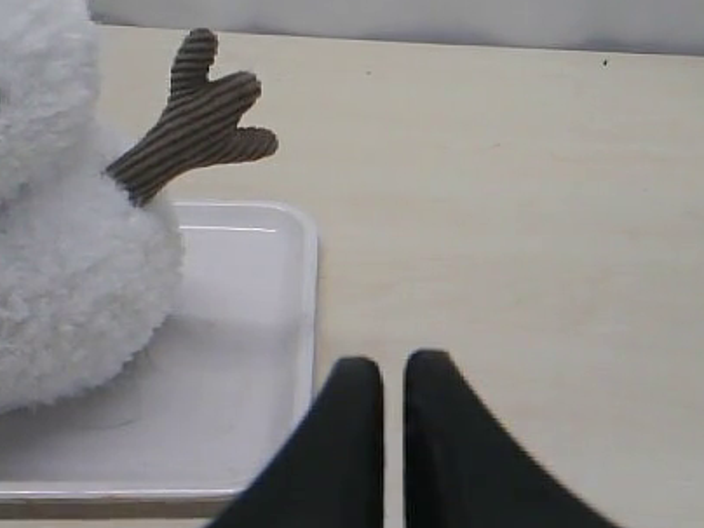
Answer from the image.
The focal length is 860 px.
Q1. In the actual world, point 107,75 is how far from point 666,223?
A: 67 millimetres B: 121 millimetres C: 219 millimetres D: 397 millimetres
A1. D

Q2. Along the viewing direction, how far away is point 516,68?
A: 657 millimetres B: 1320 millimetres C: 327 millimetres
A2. A

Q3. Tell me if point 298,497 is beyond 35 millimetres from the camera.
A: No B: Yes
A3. B

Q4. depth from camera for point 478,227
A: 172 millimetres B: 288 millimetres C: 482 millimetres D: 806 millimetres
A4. C

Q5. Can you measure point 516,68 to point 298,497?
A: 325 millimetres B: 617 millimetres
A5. B

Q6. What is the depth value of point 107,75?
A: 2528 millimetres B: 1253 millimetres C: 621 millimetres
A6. C

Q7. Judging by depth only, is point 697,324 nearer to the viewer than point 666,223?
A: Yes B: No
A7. A

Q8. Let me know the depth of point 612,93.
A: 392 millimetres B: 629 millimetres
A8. B

